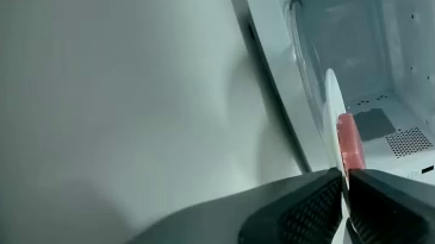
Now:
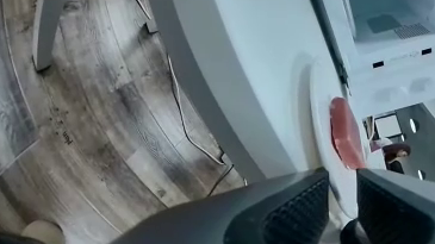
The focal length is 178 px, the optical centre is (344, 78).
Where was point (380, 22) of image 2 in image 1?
[370, 120]
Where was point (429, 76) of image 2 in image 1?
hidden
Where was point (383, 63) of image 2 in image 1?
hidden
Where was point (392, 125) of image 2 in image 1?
hidden
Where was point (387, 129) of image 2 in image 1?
hidden
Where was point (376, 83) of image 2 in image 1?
hidden
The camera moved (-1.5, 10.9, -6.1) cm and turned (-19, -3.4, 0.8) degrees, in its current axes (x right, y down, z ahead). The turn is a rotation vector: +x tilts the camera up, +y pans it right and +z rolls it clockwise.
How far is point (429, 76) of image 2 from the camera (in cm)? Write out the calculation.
Match in image 1: hidden, so can't triangulate
Depth ≈ 33.5 cm
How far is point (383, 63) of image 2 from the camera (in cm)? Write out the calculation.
Match in image 1: hidden, so can't triangulate
Depth ≈ 34.8 cm
